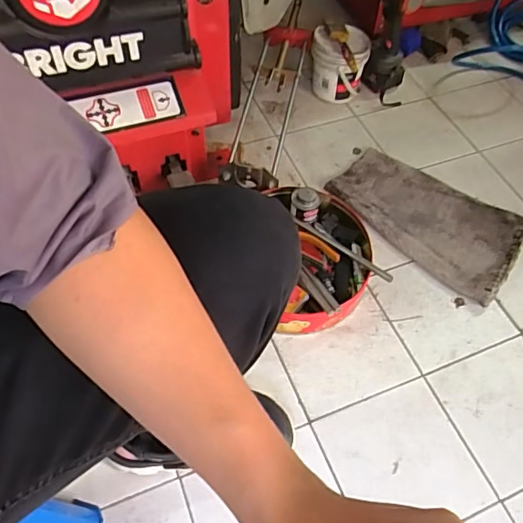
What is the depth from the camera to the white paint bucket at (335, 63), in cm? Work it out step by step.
Edges: (341, 25), (341, 103)
Real size across the view: about 17.5 cm
Size in pixels = 103 - 25 = 78 px
Focal length: about 510 px
Depth = focal length * real size / size in pixels = 510 * 17.5 / 78 = 114.4 cm
